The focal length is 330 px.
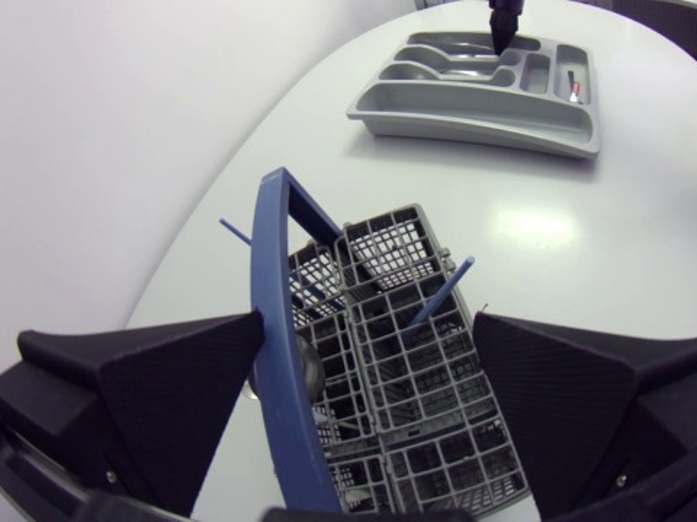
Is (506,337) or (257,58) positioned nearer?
(506,337)

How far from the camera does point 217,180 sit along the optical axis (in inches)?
25.12

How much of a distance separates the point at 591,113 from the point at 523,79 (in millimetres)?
123

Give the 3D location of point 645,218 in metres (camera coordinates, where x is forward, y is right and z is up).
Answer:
(0.253, 0.330, 0.040)

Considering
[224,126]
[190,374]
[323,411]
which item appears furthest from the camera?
[224,126]

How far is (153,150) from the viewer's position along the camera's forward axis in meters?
0.529

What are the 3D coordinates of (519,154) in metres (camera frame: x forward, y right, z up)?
(0.366, 0.219, 0.135)

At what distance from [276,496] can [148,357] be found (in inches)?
13.18

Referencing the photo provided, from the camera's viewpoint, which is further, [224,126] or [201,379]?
[224,126]

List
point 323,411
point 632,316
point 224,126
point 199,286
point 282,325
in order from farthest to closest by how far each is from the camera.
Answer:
1. point 224,126
2. point 199,286
3. point 632,316
4. point 323,411
5. point 282,325

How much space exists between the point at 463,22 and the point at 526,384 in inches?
32.90

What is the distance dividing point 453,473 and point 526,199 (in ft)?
0.993

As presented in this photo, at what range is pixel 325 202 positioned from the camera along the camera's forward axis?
0.465 metres

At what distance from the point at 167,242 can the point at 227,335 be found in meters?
0.629

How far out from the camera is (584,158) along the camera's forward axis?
0.321 meters

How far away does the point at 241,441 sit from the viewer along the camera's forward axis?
1.099 ft

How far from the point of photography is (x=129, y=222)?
1.737 feet

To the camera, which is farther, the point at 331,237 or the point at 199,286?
the point at 199,286

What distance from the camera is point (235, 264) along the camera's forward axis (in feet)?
1.582

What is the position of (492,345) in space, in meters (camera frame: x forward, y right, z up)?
(0.090, 0.043, -0.026)

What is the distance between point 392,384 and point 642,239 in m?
0.307

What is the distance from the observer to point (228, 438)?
1.124ft

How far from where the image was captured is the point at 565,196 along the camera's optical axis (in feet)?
1.026
